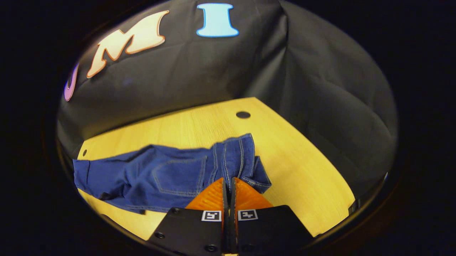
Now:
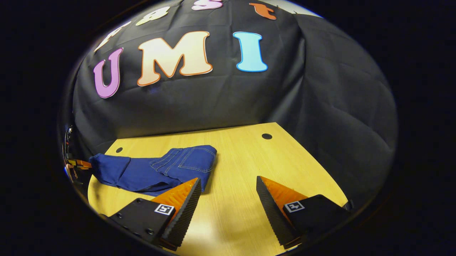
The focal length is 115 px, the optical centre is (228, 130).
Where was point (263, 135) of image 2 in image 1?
[237, 113]
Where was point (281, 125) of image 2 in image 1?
[262, 101]
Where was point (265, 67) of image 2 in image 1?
[235, 32]
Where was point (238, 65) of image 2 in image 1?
[199, 31]
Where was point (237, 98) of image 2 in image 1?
[199, 68]
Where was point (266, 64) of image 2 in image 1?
[237, 29]
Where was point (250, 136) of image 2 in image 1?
[219, 116]
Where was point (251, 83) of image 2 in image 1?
[217, 49]
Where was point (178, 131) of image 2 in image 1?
[133, 121]
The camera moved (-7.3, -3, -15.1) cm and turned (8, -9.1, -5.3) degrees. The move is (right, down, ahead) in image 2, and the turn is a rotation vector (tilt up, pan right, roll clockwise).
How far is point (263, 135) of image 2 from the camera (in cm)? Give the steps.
In image 1: (237, 113)
Lens distortion: small
With the camera's turn undone = (237, 113) rotated by (-8, 9.1, 5.3) degrees = (256, 131)
Shift in x = 256 - 263 = -7 px, too small to triangulate
Depth by eye ~ 58.6 cm
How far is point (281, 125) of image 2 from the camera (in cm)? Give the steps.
In image 1: (262, 101)
Lens distortion: too large to triangulate
Depth by eye ~ 73.2 cm
